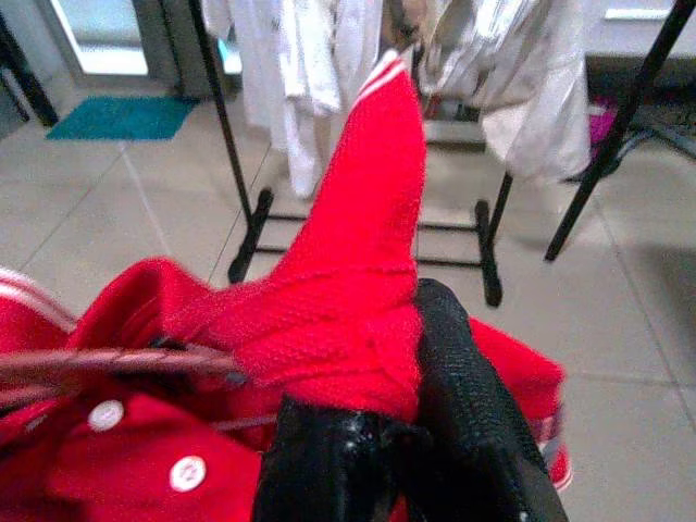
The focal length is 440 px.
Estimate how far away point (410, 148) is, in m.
0.066
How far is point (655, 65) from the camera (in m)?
0.752
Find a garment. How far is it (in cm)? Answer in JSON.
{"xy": [508, 57], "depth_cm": 74.7}
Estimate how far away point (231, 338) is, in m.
0.064
